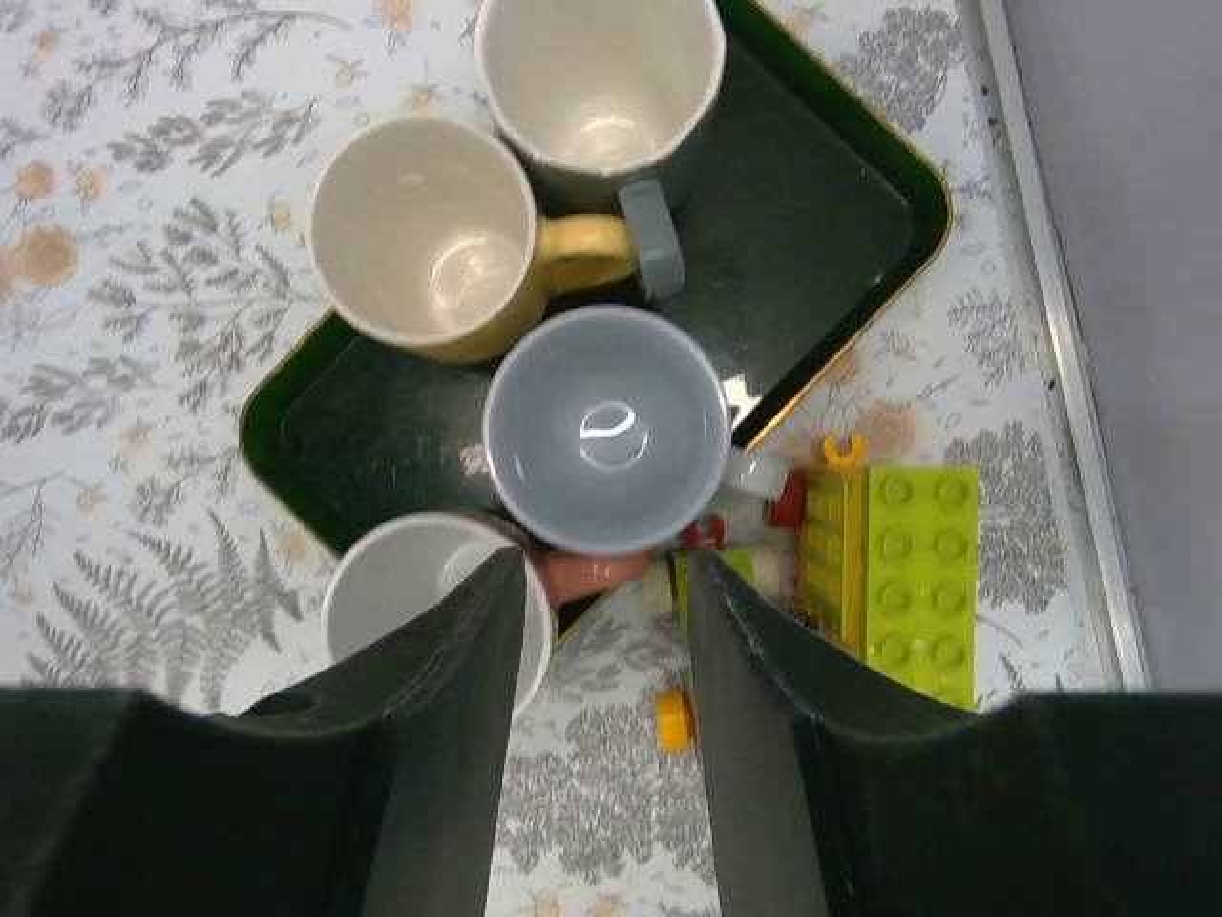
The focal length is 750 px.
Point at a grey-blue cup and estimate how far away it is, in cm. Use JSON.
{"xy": [608, 453], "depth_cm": 33.6}
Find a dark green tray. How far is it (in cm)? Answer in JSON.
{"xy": [812, 214], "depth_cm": 35.2}
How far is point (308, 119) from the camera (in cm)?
36.4
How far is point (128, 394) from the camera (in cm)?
36.8
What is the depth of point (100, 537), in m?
0.370
